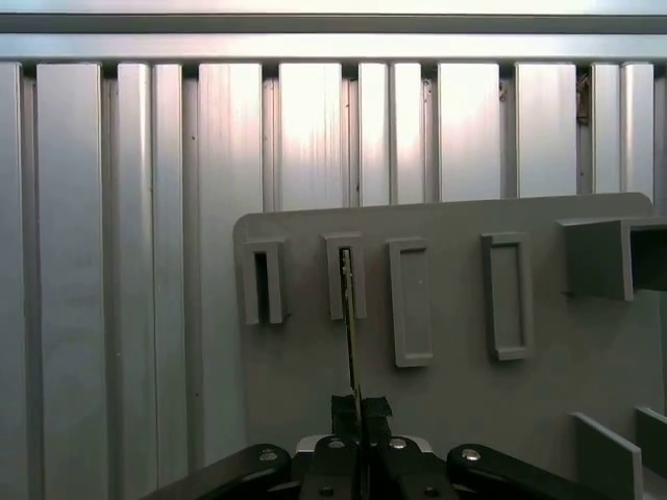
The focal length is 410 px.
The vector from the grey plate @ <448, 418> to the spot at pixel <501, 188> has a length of 12 centimeters.
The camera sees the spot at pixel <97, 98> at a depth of 20 centimeters.
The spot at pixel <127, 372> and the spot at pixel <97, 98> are 14 centimeters apart.
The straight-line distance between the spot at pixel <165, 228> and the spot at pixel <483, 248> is 16 centimeters.
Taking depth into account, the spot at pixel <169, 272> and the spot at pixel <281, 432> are 10 centimeters apart.
